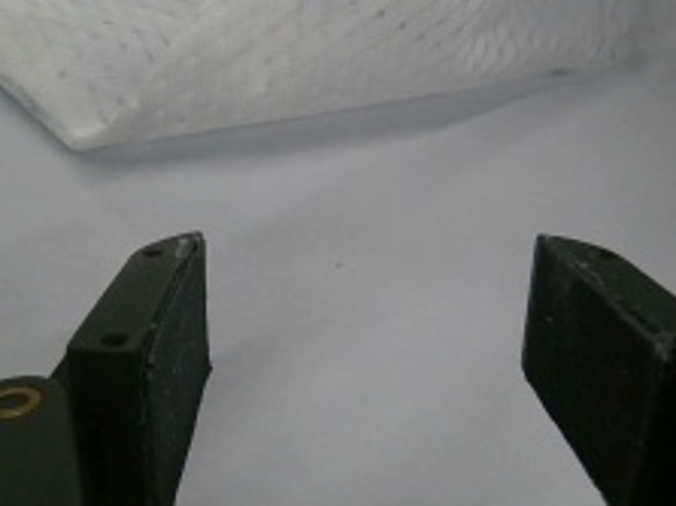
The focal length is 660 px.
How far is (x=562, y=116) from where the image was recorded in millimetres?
207

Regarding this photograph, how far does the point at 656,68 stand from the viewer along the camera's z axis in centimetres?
23.3

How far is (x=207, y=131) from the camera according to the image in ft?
0.531

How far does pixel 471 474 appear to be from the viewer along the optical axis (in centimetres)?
14.8

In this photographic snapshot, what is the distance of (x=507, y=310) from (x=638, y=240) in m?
0.055

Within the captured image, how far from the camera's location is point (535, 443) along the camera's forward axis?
0.515ft

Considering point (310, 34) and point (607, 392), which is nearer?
point (607, 392)

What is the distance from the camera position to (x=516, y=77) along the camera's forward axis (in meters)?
0.205

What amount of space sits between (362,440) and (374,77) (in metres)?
0.091

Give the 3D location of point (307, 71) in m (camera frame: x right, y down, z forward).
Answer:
(-0.008, -0.044, 0.161)

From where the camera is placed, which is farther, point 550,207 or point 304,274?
point 550,207

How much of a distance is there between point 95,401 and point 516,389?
11.8 cm

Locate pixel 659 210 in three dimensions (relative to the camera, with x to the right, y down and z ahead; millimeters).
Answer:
(97, -13, 205)

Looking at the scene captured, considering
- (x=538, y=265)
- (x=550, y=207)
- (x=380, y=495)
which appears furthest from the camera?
(x=550, y=207)

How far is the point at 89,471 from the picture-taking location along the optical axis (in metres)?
0.067

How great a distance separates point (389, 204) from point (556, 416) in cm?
8.6

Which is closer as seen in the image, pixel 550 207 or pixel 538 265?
pixel 538 265

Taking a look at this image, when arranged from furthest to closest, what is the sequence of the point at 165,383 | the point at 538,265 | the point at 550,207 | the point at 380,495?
the point at 550,207 > the point at 380,495 > the point at 538,265 > the point at 165,383

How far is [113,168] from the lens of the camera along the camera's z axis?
150 millimetres

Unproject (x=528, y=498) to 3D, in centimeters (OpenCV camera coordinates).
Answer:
(4.4, 5.6, 15.1)

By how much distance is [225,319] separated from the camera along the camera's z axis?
0.144 m

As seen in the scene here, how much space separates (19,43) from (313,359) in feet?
0.328

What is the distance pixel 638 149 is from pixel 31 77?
0.177m
